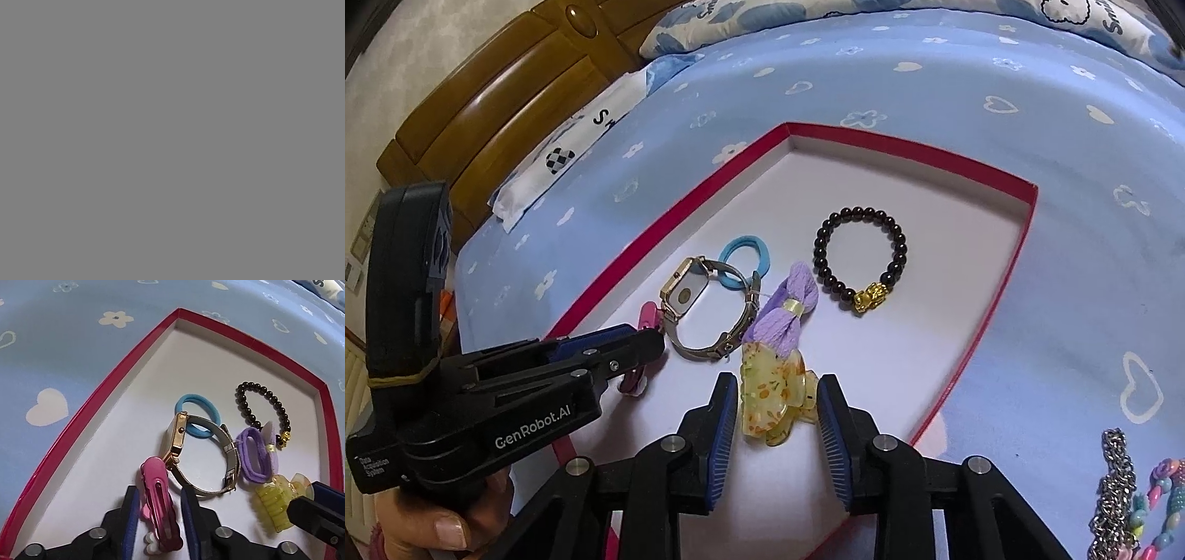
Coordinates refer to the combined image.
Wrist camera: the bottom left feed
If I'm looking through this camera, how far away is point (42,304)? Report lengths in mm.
248 millimetres.
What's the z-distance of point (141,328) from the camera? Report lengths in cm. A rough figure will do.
24 centimetres.
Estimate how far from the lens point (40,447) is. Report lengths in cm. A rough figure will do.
14 centimetres.
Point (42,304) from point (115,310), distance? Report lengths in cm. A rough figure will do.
12 centimetres.
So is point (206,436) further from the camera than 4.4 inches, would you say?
Yes.
